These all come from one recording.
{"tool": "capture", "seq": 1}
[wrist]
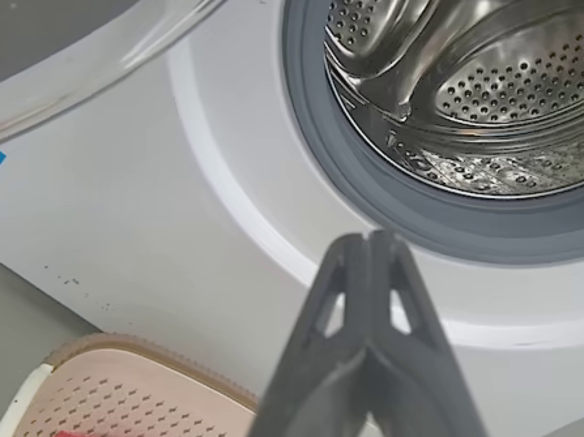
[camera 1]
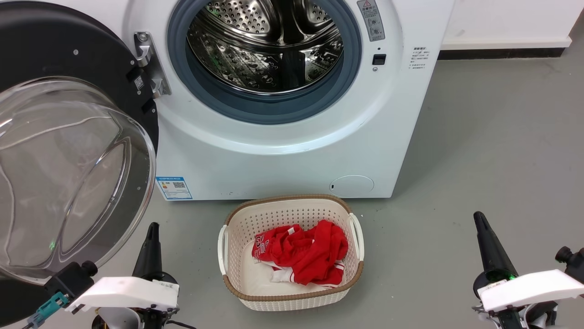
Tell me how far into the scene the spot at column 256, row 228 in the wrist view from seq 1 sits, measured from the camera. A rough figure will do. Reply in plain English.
Maybe 54 cm.
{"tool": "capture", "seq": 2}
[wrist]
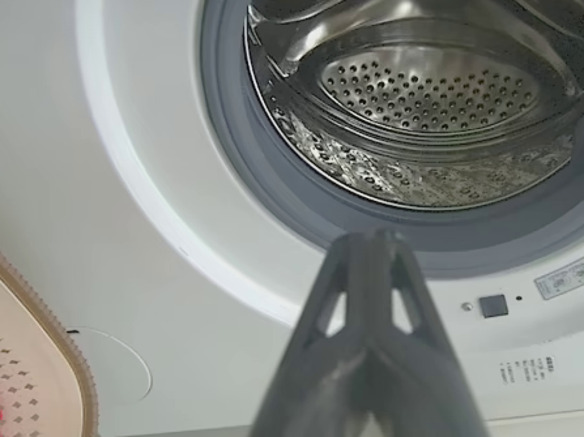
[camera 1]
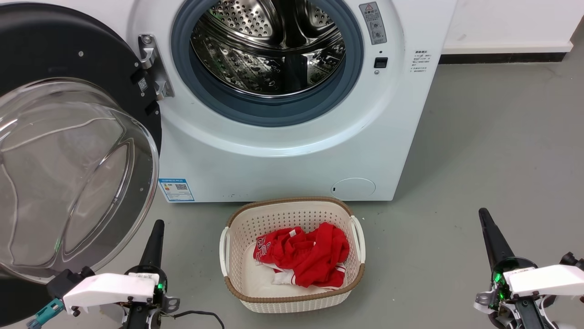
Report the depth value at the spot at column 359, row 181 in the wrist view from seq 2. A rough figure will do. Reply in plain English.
Its depth is about 58 cm.
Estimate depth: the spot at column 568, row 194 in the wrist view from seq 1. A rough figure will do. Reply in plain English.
52 cm or so.
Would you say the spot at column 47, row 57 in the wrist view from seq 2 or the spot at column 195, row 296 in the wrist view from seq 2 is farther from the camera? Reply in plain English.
The spot at column 195, row 296 in the wrist view from seq 2 is more distant.
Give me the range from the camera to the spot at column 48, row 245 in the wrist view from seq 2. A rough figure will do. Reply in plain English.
About 59 cm.
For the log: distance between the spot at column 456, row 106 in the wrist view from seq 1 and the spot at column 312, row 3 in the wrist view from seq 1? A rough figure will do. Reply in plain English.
roughly 44 cm
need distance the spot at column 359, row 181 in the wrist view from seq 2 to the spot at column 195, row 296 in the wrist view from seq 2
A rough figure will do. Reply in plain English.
It comes to 18 cm.
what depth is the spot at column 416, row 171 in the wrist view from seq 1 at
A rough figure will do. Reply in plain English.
It's roughly 54 cm from the lens.
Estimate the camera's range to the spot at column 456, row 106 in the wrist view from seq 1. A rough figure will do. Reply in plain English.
It's 82 cm away.
